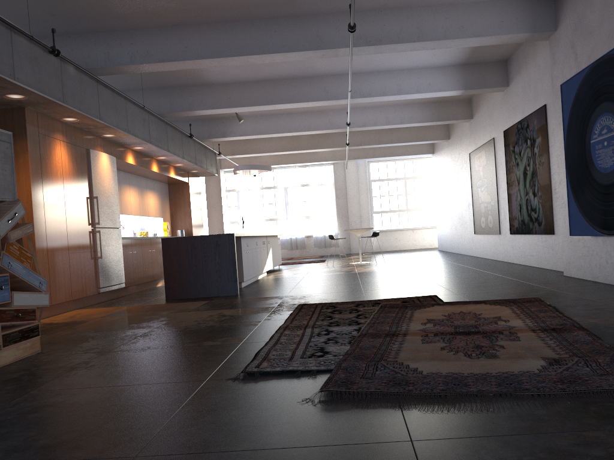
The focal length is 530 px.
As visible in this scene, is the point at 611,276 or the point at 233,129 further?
the point at 233,129

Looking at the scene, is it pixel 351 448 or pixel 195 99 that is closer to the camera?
pixel 351 448

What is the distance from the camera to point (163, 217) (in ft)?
43.5

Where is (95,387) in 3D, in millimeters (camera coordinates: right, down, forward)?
(-1428, 890, 3241)

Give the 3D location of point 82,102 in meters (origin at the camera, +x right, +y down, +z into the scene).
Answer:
(-3.37, -1.89, 7.23)

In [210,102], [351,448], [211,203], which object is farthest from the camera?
[211,203]

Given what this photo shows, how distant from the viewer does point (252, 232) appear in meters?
21.8

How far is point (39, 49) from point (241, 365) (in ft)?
16.4

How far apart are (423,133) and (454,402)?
14.4 m

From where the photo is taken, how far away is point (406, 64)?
399 inches

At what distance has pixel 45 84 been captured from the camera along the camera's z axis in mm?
6332

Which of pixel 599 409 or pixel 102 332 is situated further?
pixel 102 332

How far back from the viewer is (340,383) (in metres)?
2.82

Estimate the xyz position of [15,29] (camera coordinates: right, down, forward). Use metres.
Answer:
(-3.34, -2.26, 5.65)

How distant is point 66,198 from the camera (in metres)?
7.57

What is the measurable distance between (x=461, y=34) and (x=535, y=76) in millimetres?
2159

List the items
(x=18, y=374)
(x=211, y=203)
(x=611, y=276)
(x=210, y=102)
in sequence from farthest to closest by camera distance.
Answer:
(x=211, y=203) → (x=210, y=102) → (x=611, y=276) → (x=18, y=374)

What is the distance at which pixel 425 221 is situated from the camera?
22035 millimetres

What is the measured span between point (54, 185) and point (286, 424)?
20.7 ft

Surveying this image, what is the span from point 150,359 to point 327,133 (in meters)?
13.1

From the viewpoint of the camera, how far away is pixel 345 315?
5.28 meters

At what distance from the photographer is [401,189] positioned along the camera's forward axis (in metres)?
22.1

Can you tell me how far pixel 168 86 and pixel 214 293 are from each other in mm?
4677
